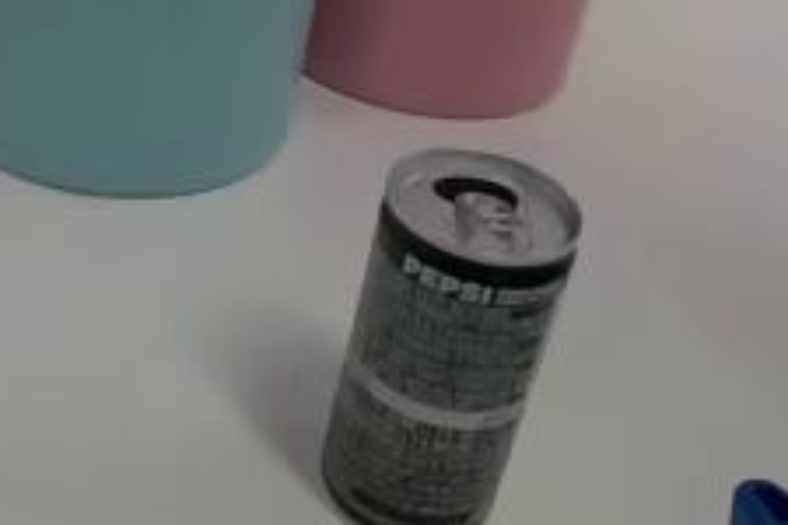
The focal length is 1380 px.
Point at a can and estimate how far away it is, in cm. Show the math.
Pixel: (450, 341)
Endpoints: (352, 323), (536, 369)
Size in the image = sqrt((536 - 352)^2 + (369 - 323)^2) = 190 px
Actual size: about 5.1 cm
Distance from the camera = focal length * actual size / size in the image = 1380 * 5.1 / 190 = 37.0 cm
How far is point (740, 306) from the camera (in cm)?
52.1
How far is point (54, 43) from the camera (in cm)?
50.3
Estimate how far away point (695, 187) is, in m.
0.598
